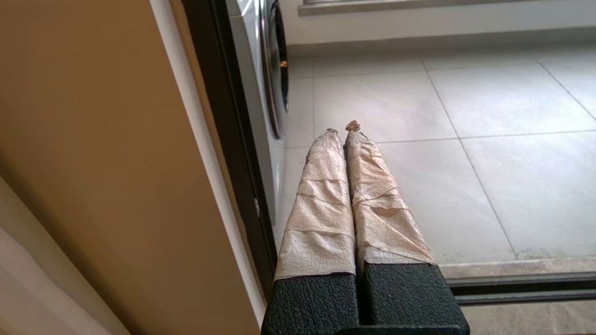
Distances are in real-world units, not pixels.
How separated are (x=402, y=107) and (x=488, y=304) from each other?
1.073 meters

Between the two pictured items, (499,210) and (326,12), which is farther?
(326,12)

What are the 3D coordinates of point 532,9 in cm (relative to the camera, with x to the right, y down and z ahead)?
(140.2, -94.5, 220.2)

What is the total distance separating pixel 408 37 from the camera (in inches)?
92.90

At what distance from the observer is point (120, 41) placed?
17.58 inches

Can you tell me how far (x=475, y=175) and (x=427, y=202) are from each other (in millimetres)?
261

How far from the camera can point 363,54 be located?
7.660 feet

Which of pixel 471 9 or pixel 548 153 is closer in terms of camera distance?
pixel 548 153

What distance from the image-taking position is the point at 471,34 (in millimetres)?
2316

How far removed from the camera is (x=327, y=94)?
6.568ft

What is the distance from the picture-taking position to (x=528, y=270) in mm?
1128

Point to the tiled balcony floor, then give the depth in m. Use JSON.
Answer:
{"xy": [519, 141], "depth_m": 1.602}

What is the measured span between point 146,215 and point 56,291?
22.2cm

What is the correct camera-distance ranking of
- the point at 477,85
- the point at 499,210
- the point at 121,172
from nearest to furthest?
the point at 121,172 → the point at 499,210 → the point at 477,85

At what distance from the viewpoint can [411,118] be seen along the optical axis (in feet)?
5.831

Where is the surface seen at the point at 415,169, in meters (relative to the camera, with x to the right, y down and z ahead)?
(0.463, 0.009, 1.493)

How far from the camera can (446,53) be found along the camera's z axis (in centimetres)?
223.6

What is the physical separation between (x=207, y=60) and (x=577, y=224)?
1.318m
